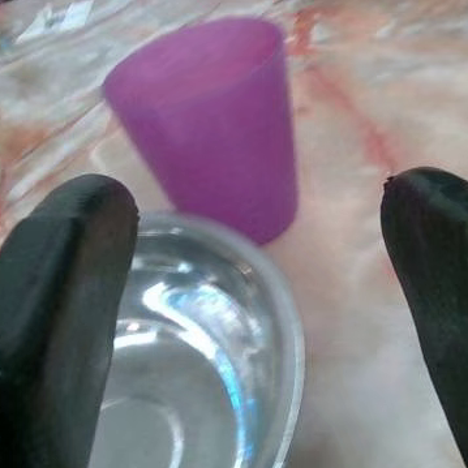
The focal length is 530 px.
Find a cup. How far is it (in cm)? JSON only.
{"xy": [214, 107], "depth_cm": 17.5}
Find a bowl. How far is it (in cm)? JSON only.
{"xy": [188, 395], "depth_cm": 16.7}
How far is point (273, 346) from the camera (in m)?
0.161
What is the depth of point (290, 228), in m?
0.225
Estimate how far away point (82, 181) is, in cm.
8.8
